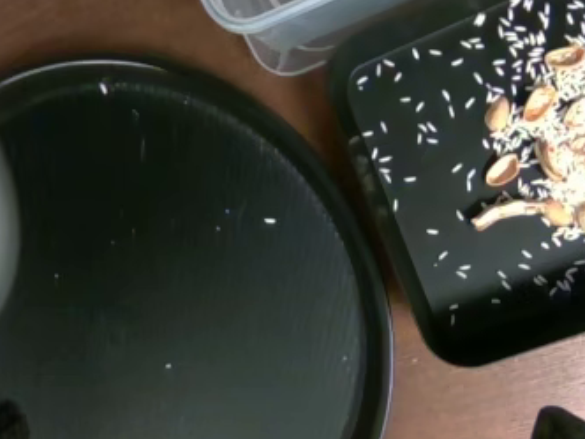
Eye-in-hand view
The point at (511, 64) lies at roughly 32 cm from the camera.
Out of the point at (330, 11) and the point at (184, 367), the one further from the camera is the point at (184, 367).
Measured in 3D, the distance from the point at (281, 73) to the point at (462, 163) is 12 cm.
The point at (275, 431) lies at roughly 36 cm from the camera.
